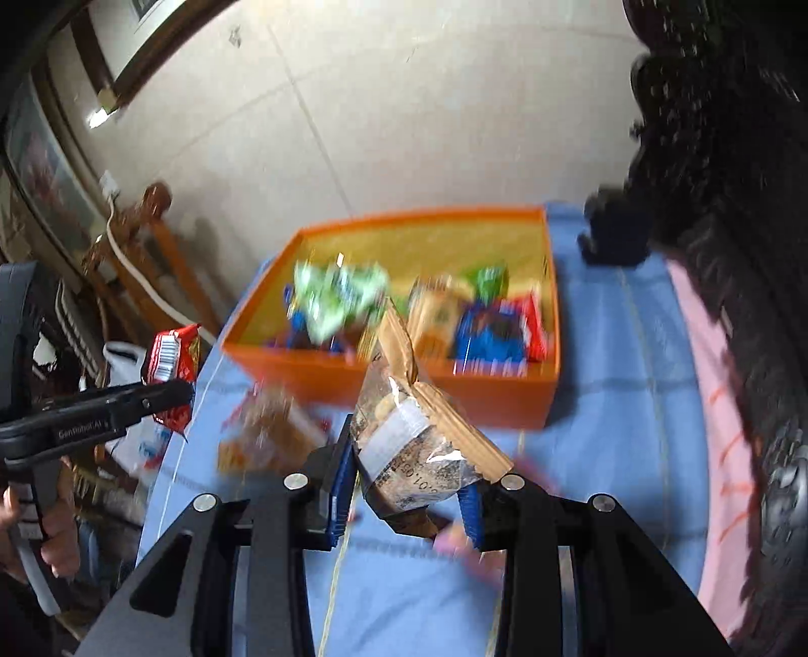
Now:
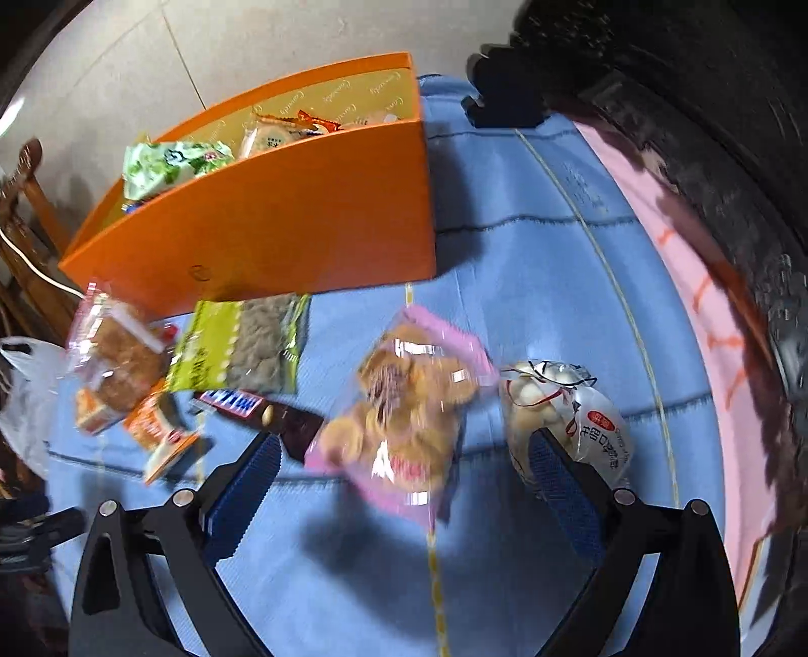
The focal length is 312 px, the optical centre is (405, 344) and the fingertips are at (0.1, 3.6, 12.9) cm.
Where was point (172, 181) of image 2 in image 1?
[350, 324]
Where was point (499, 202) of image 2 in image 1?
[595, 363]
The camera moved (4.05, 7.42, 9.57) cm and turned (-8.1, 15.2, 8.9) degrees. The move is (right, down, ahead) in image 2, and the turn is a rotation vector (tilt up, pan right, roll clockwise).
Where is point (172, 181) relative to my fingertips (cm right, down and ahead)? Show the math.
Same point in image 1: (350, 324)
Lens distortion: too large to triangulate
Depth ≈ 15.2 cm
Right of the camera ≈ -16.6 cm
Down from the camera ≈ -11.6 cm
From the fingertips = (right, down, depth) - fingertips = (-16.6, -11.6, 15.2) - (0.1, 3.6, 12.9) = (-16.7, -15.2, 2.3) cm
Would closing now pinch that exact spot? no
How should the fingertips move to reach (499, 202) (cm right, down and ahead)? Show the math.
Same point in image 1: (595, 363)
Lens distortion: too large to triangulate
Depth ≈ 23.9 cm
Right of the camera ≈ 8.1 cm
Down from the camera ≈ -12.2 cm
From the fingertips = (right, down, depth) - fingertips = (8.1, -12.2, 23.9) - (0.1, 3.6, 12.9) = (8.0, -15.8, 11.0) cm
Would closing now pinch that exact spot? no
